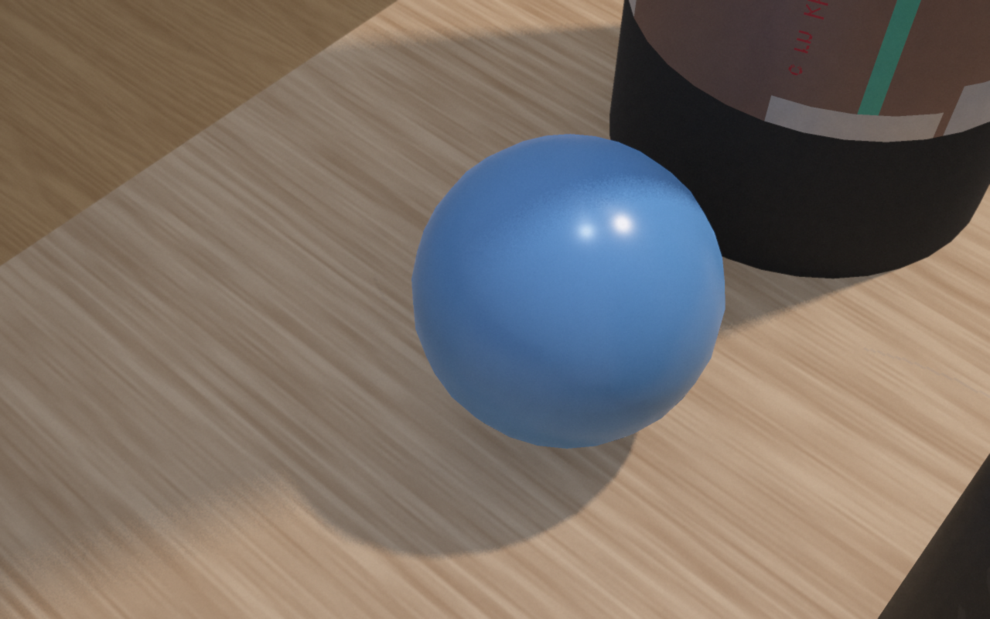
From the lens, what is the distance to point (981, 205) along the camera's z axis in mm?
262

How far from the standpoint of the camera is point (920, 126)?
0.214m

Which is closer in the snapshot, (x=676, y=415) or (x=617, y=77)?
(x=676, y=415)

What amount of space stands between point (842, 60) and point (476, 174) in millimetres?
67

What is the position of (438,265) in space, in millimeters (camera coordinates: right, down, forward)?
(-9, -7, 192)

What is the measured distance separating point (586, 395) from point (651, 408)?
0.014 meters

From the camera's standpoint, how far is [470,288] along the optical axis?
0.611ft

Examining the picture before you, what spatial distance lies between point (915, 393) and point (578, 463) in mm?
69

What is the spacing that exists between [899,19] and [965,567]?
100 mm

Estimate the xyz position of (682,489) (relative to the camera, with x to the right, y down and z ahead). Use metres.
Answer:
(0.035, 0.033, 0.216)

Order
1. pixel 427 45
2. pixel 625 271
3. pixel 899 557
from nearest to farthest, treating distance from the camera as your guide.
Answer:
pixel 625 271 < pixel 899 557 < pixel 427 45

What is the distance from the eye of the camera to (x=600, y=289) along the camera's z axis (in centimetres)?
18.1

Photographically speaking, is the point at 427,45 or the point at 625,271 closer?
the point at 625,271

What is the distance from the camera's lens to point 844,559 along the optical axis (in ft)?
0.681

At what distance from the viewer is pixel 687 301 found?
187 mm

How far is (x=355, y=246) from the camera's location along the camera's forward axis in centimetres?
25.1

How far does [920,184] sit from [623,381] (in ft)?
0.273

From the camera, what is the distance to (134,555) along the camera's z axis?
0.674ft

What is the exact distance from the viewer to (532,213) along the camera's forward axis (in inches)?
7.25

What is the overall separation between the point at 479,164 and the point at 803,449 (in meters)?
0.083

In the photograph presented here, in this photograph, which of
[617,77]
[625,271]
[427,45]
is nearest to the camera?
[625,271]

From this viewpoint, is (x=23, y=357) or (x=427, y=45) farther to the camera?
(x=427, y=45)

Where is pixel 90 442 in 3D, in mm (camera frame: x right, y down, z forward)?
(-76, 25, 220)
